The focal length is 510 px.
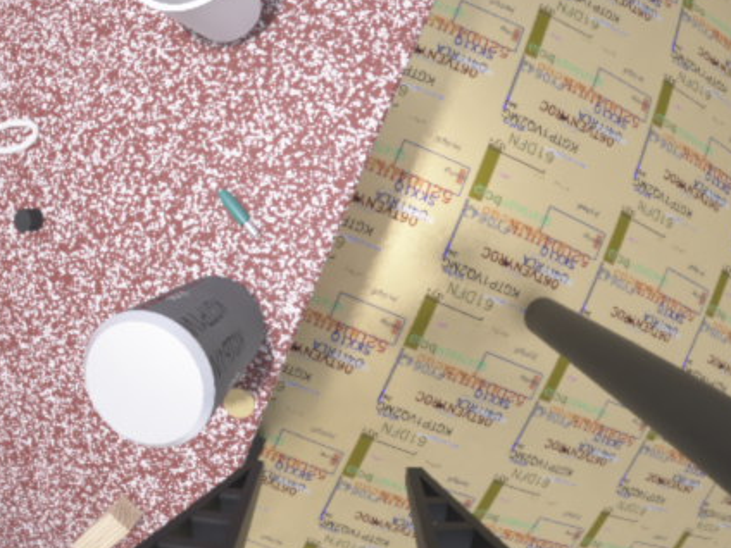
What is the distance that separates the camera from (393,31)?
0.302 m

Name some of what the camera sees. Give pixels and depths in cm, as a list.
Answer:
- plug [237,211]: 30.8 cm
- coin [238,402]: 33.2 cm
- block [107,529]: 31.7 cm
- can [173,359]: 20.4 cm
- cap [28,219]: 30.0 cm

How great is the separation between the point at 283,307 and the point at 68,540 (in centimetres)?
29.9

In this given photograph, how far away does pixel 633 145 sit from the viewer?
3.510 feet

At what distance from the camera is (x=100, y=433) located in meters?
0.338

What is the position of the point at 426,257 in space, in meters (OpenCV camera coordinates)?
(0.133, -0.035, 1.104)

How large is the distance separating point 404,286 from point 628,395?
0.576 meters

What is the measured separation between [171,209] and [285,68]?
11.8 centimetres

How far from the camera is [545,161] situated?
3.530ft

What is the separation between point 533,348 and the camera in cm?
113.2

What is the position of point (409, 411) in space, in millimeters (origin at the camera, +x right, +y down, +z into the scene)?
(103, 317, 1151)

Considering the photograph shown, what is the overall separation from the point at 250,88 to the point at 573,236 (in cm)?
96.3

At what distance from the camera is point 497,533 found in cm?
120.0

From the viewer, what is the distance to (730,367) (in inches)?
45.10

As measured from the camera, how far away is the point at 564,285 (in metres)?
1.113
